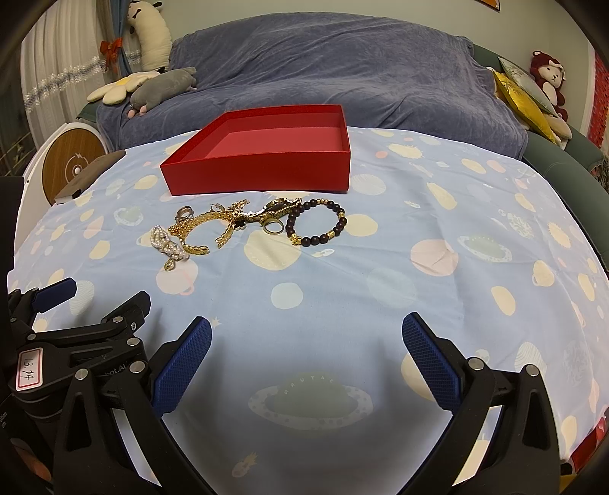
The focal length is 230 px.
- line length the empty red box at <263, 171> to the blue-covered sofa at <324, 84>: 84.5cm.
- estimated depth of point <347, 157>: 22.9cm.
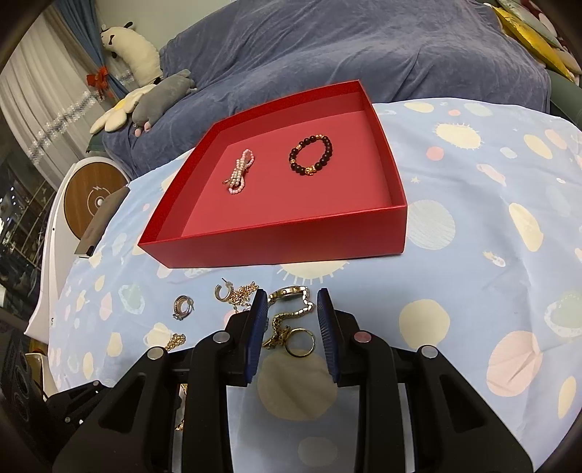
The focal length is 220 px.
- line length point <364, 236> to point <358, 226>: 1.1cm.
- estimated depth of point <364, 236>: 13.2cm.
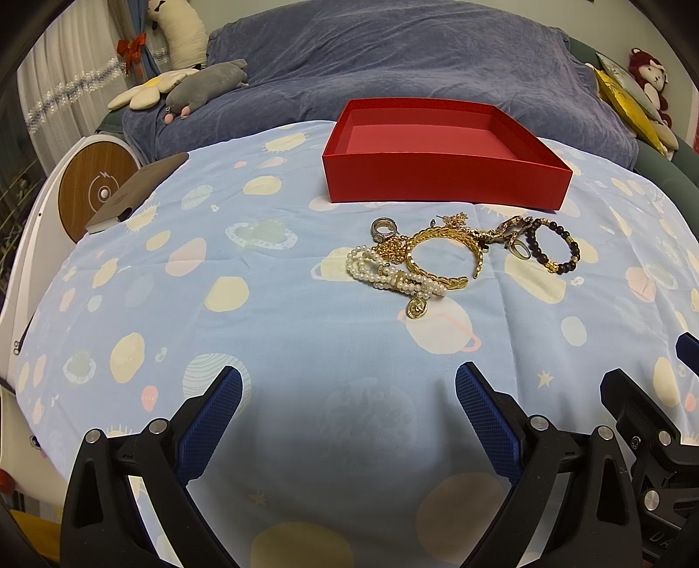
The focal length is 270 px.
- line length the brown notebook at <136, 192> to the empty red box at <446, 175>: 47.2cm.
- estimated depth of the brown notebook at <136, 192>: 33.0cm.
